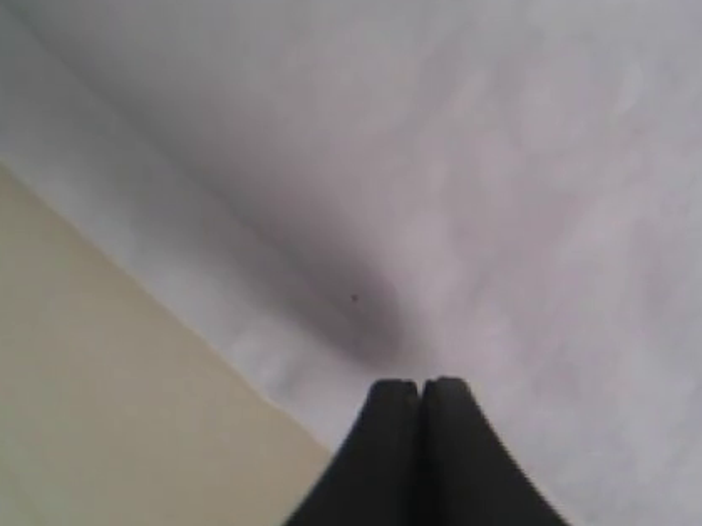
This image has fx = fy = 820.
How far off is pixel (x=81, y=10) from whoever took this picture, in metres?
0.149 m
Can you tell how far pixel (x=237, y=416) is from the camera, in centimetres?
16.8 cm
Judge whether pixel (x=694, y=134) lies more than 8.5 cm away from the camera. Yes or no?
yes
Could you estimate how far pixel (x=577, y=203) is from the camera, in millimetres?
138 mm
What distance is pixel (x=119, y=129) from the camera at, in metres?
0.157 m
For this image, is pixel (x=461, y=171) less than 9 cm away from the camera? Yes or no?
no
